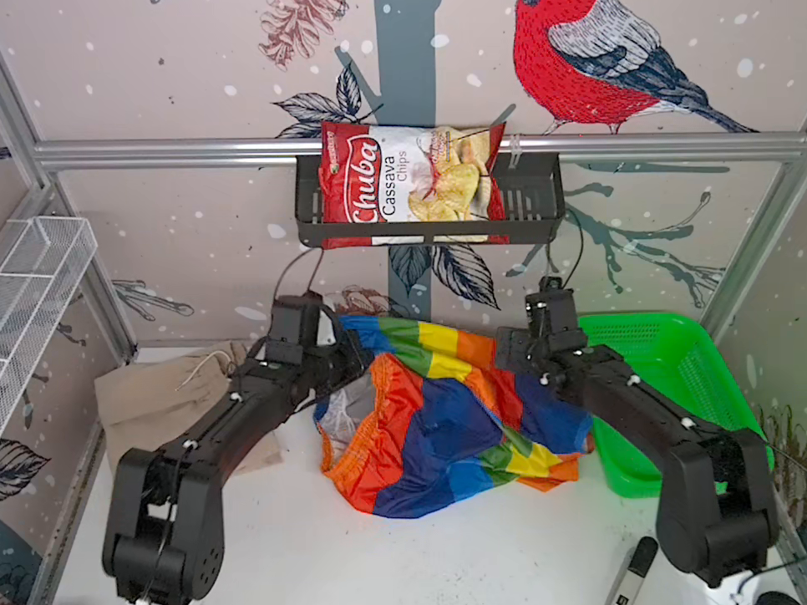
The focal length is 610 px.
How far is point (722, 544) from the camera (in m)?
0.572
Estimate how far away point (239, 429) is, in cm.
61.7
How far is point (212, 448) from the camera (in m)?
0.581
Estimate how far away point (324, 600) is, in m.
0.891
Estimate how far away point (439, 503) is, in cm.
98.2
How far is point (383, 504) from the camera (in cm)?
96.6
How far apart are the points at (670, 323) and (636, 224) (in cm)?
20.1
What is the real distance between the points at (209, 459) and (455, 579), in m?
0.497
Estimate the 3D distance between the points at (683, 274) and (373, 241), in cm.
65.0
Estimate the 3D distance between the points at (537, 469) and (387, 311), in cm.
45.8
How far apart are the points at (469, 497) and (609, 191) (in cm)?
58.5
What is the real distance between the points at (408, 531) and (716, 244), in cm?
77.8
